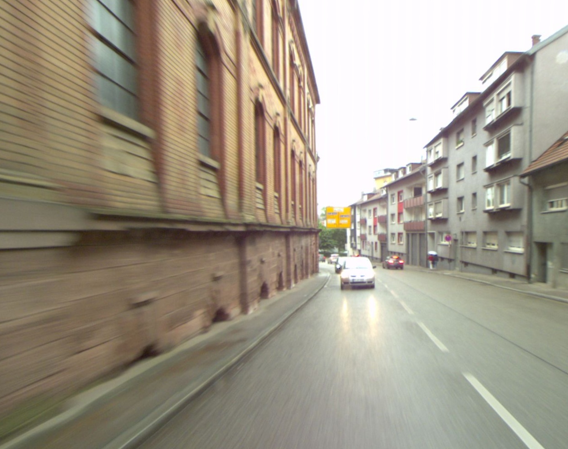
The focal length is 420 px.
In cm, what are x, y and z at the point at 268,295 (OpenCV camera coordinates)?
(-39, 252, 1478)

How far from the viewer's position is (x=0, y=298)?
12.5 feet

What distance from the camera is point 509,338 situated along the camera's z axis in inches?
299

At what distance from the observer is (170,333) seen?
7051mm

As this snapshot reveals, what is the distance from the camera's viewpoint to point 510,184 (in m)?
21.2

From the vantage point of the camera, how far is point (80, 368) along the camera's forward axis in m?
4.99

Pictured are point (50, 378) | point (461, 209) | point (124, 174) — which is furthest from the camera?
point (461, 209)

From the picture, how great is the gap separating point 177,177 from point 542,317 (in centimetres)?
965

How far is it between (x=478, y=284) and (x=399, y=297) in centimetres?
891

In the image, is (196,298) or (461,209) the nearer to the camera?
(196,298)

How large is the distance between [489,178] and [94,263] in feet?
88.1

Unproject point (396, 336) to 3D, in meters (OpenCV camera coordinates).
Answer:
(2.41, 2.36, 8.32)

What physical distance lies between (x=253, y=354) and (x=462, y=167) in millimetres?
30675

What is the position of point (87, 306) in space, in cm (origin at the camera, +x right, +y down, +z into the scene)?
(-216, 96, 516)

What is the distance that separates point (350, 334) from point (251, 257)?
390 centimetres

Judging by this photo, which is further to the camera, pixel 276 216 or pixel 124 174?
pixel 276 216

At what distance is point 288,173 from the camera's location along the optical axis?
19.2 m

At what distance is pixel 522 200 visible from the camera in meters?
20.8

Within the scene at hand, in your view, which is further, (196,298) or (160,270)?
(196,298)

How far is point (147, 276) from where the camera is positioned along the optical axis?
6514mm

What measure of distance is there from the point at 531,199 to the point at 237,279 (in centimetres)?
1640

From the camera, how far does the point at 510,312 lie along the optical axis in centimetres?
1109

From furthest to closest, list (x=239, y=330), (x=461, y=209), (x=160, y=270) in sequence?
(x=461, y=209) > (x=239, y=330) > (x=160, y=270)
